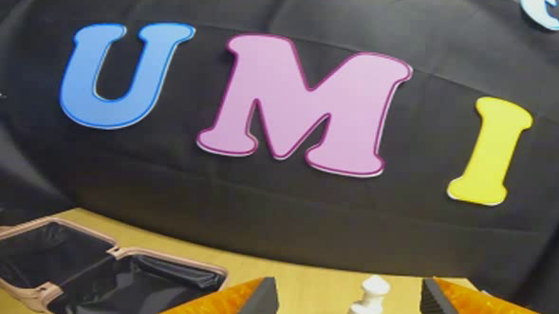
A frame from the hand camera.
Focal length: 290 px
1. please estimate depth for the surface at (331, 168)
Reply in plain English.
The camera depth at the surface at (331, 168) is 22.3 inches.
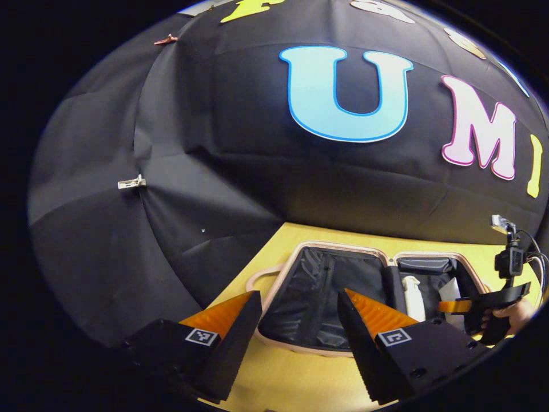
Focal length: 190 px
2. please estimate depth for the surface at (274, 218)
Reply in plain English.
The camera depth at the surface at (274, 218) is 27.0 inches.
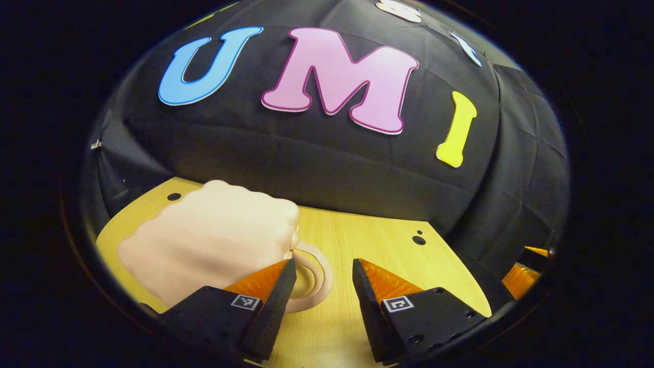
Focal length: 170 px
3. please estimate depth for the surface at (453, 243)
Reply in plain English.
The camera depth at the surface at (453, 243) is 26.5 inches.
